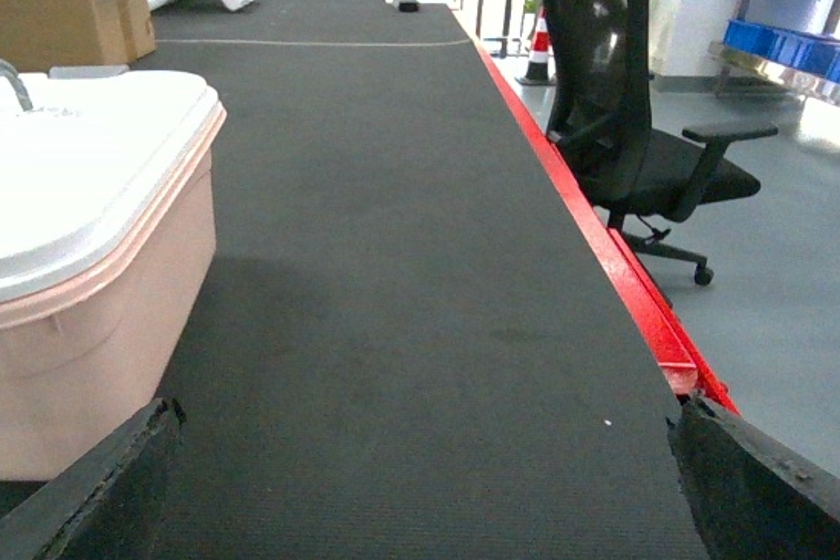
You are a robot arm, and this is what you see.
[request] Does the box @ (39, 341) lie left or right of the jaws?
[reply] left
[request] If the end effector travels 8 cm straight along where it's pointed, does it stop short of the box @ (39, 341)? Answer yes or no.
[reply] yes
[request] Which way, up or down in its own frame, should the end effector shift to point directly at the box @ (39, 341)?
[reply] down
